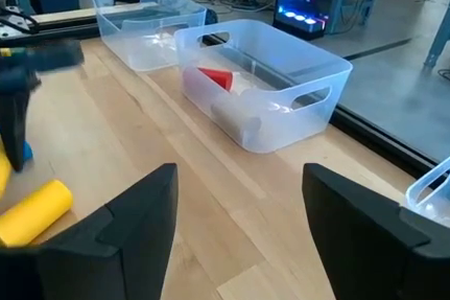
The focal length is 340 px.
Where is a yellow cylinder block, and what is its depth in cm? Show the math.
Location: (29, 217)
Opposite edges: (21, 202), (42, 232)
Size in pixels = sqrt((42 - 21)^2 + (232 - 202)^2) = 37 px
True size: about 2.9 cm
Distance = focal length * true size / size in pixels = 340 * 2.9 / 37 = 26.6 cm
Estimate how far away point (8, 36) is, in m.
0.58
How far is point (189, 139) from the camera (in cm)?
39.1
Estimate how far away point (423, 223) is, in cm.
6.9
